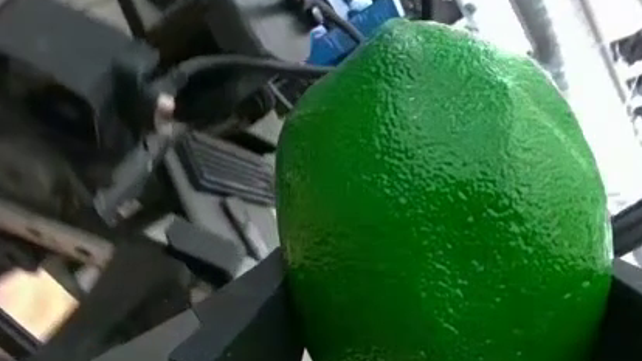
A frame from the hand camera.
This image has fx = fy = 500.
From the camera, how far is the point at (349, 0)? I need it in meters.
1.376 m

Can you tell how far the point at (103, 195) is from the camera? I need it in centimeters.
23.8 cm

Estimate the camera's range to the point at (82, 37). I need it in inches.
8.3 in

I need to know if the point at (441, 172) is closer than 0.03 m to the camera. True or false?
false

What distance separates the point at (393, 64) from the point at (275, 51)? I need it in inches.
6.8 in

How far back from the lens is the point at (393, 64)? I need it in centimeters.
8.0 cm

